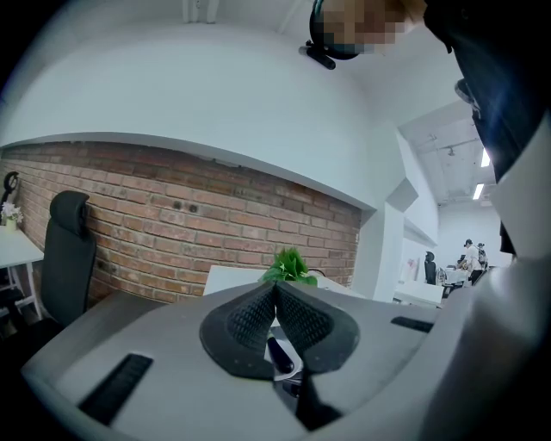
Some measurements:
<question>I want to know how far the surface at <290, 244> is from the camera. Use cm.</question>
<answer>65.1</answer>
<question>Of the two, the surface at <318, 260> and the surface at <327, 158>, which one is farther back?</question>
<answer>surface at <318, 260></answer>
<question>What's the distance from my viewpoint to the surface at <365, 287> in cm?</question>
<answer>72.1</answer>
